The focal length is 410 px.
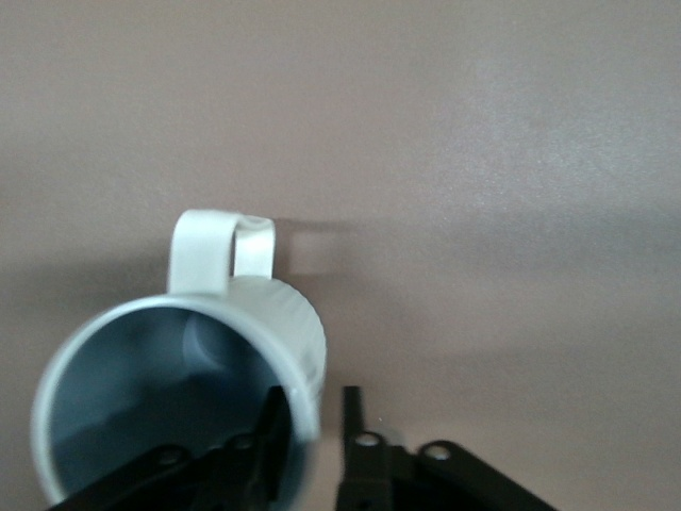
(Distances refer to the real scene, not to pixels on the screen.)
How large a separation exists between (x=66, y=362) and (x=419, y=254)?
0.148m

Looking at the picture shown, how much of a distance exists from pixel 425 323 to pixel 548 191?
0.283ft

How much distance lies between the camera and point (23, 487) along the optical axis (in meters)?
0.213

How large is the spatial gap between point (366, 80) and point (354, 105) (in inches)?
0.52

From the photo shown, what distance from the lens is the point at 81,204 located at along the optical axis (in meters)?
0.202

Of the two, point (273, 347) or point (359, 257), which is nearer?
point (273, 347)

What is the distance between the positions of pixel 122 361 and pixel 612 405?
0.224m

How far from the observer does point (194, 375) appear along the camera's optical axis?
0.605 feet

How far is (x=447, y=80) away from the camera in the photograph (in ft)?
0.634

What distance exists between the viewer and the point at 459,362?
203 mm

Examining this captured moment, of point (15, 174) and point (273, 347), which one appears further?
point (15, 174)

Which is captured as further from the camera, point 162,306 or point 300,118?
point 300,118

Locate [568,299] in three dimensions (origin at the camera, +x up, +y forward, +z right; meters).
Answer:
(-0.021, 0.199, 0.110)

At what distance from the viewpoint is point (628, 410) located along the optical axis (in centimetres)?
20.2

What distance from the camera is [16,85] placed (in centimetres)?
19.9

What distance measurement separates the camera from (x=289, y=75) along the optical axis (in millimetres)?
195

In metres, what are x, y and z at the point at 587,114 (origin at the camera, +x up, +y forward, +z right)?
(0.067, 0.192, 0.115)

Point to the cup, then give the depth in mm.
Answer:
[171, 395], 172 mm
